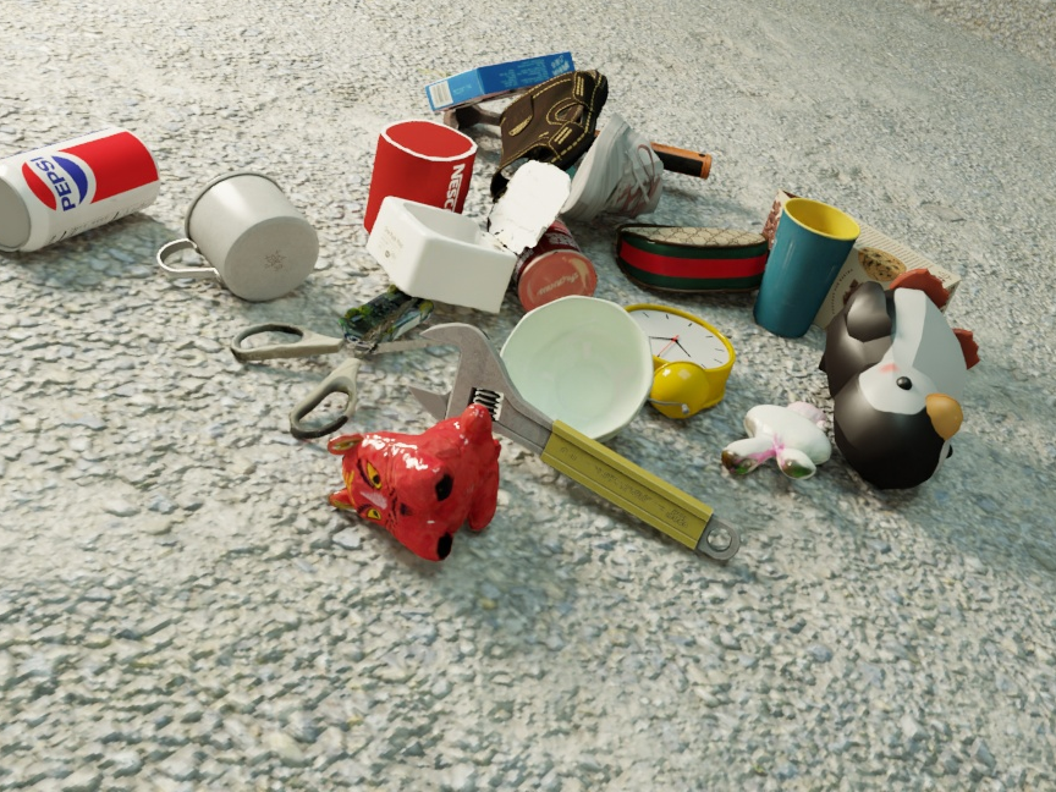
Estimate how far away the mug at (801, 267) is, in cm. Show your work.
Edges: (826, 203), (766, 330)
Real size across the view ≈ 13.6 cm
Size in the image = √((826 - 766)² + (330 - 203)²) = 140 px
Focal length ≈ 1120 px
Depth = focal length · real size / size in the image = 1120 · 13.6 / 140 = 108.8 cm
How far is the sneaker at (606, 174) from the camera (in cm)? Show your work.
Edges: (617, 114), (617, 217)
Real size across the view ≈ 10.5 cm
Size in the image = 217 - 114 = 103 px
Depth = focal length · real size / size in the image = 1120 · 10.5 / 103 = 114.2 cm
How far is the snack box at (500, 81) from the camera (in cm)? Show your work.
Edges: (426, 98), (573, 59)
Real size across the view ≈ 16.8 cm
Size in the image = √((573 - 426)² + (98 - 59)²) = 152 px
Depth = focal length · real size / size in the image = 1120 · 16.8 / 152 = 123.8 cm
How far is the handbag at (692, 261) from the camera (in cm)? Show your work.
Edges: (615, 254), (765, 264)
Real size across the view ≈ 15.5 cm
Size in the image = √((765 - 615)² + (264 - 254)²) = 150 px
Depth = focal length · real size / size in the image = 1120 · 15.5 / 150 = 115.7 cm
